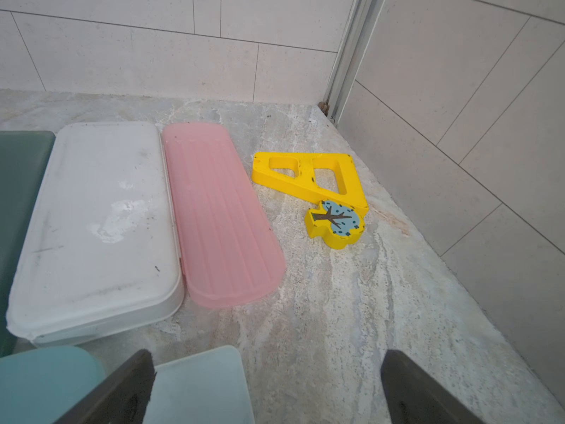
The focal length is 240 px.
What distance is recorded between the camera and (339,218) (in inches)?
9.31

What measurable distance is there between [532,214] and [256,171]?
264 millimetres

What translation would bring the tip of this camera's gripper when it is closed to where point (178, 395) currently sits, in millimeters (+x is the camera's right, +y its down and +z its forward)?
(-49, 35, 24)

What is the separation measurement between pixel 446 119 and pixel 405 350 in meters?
0.251

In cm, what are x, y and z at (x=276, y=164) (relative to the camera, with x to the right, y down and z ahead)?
(-0.9, -5.2, 29.0)

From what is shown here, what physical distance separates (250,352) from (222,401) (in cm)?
3.2

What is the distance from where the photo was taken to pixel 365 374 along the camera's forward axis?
0.523 feet

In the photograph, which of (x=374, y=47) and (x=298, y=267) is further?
(x=374, y=47)

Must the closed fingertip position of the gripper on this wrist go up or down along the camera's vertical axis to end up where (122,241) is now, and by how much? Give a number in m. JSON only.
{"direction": "up", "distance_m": 0.036}

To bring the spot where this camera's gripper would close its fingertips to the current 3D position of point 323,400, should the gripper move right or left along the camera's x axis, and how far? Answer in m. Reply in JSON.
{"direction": "right", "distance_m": 0.031}

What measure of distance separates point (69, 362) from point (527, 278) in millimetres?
368

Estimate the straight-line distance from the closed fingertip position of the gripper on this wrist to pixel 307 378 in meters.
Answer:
0.076

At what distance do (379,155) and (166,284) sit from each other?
1.178 ft

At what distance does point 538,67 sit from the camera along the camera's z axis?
227mm

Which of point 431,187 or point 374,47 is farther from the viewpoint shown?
point 374,47

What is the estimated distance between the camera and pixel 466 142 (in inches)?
11.09

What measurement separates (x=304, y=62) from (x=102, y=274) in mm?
424

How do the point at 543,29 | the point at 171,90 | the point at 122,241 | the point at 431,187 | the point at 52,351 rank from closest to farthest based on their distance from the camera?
1. the point at 52,351
2. the point at 122,241
3. the point at 543,29
4. the point at 431,187
5. the point at 171,90

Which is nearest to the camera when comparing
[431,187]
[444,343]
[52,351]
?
[52,351]

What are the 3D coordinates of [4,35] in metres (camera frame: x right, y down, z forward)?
(-0.335, -0.198, 0.272)

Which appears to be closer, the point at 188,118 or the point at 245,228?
the point at 245,228

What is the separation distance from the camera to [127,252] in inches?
5.93

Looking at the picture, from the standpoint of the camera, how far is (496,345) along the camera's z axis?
0.655 feet

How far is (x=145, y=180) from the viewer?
7.73 inches

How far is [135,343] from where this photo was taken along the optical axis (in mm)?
139

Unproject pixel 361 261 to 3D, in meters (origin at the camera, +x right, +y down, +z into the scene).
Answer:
(0.073, 0.044, 0.228)

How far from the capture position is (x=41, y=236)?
14.3cm
